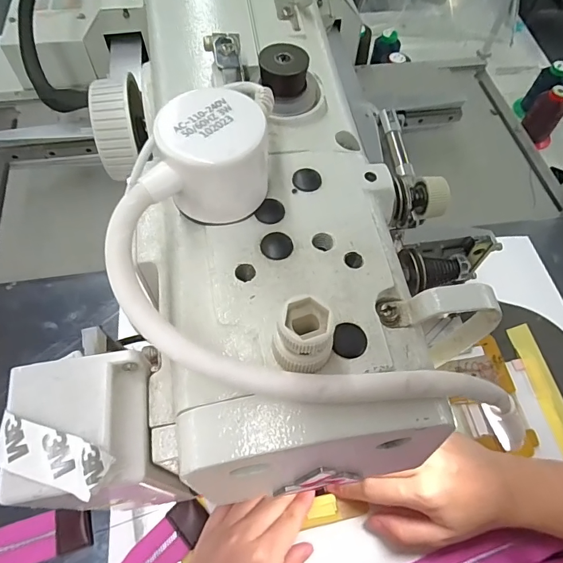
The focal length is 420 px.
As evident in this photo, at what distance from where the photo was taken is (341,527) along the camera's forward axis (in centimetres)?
33.8

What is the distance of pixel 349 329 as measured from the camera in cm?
14.5

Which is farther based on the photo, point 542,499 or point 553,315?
point 553,315

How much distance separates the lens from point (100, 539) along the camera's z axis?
33.1 centimetres

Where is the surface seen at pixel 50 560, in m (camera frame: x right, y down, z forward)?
(-0.178, 0.215, 0.323)

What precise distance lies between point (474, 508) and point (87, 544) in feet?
0.987

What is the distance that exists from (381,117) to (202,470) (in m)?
0.392

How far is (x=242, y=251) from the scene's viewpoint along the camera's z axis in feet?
0.519

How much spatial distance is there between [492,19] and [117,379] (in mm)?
958

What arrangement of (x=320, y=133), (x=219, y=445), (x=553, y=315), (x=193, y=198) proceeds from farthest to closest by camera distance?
1. (x=553, y=315)
2. (x=320, y=133)
3. (x=193, y=198)
4. (x=219, y=445)

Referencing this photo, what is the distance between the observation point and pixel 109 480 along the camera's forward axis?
0.429ft

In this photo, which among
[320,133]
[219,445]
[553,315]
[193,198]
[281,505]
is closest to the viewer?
[219,445]

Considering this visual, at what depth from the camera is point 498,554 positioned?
33.0 cm

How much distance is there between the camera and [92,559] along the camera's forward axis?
325mm

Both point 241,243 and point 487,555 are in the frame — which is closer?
point 241,243

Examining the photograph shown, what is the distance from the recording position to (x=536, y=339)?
427mm

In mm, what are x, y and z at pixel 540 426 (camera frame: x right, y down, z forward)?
(237, 132, 383)

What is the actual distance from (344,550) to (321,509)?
0.034 m

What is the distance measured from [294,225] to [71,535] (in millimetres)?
325

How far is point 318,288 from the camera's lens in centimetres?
15.2

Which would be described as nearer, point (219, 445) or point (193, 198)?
point (219, 445)

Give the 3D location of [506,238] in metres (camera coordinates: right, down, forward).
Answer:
(0.264, -0.051, 0.492)

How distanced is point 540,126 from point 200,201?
29.79 inches
